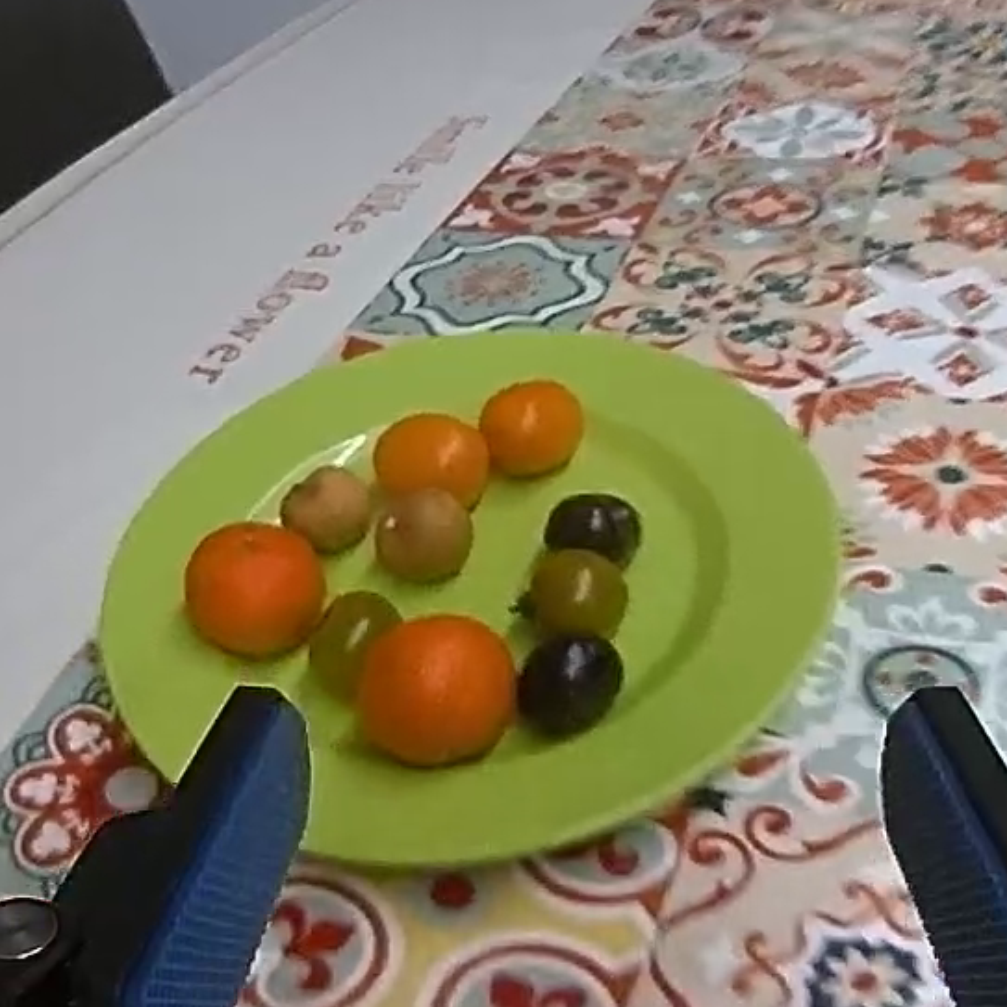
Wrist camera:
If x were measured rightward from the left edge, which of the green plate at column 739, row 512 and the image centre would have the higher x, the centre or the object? the object
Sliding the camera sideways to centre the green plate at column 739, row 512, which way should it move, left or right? right
